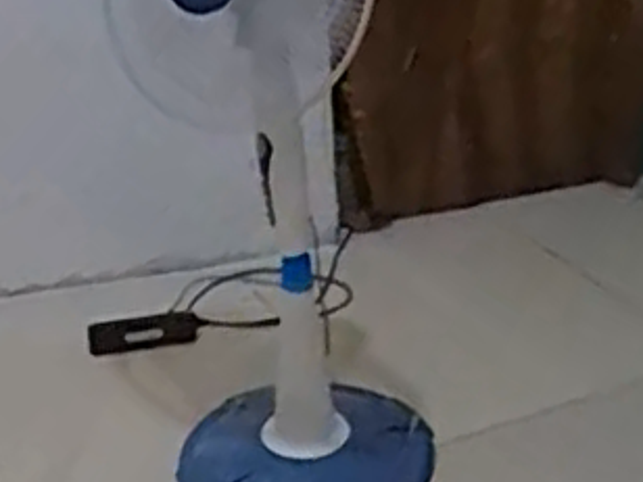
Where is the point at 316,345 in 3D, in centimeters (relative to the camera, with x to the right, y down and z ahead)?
(-0.9, 17.7, 208.2)

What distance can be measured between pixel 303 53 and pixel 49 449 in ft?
3.56

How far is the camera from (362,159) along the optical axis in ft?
8.69

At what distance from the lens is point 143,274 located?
7.364 feet

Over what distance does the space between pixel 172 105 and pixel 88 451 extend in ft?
2.78

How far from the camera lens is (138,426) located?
221.6 centimetres

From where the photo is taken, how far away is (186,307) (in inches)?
89.12

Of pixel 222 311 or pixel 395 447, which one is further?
pixel 222 311

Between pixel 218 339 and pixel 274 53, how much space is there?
0.83 m

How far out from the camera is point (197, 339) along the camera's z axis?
223.1cm

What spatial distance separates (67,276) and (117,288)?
0.11 metres

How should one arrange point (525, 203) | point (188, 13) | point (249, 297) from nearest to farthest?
point (188, 13) < point (249, 297) < point (525, 203)

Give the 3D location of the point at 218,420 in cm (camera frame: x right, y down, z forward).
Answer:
(-16.6, 28.7, 196.4)

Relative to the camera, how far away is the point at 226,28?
147.7cm

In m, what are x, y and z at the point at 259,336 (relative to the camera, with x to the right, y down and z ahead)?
(-0.109, 0.169, 2.151)

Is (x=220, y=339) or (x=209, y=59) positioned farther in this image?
(x=220, y=339)

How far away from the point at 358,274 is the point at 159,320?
0.79 meters

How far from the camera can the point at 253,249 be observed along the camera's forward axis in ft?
7.02

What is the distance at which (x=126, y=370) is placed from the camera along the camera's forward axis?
2261 millimetres

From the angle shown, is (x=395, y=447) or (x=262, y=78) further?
(x=395, y=447)

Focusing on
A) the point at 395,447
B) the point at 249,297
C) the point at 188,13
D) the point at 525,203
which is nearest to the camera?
the point at 188,13

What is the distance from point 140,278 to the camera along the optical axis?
2251 mm

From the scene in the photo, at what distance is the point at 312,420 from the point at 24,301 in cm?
63.7
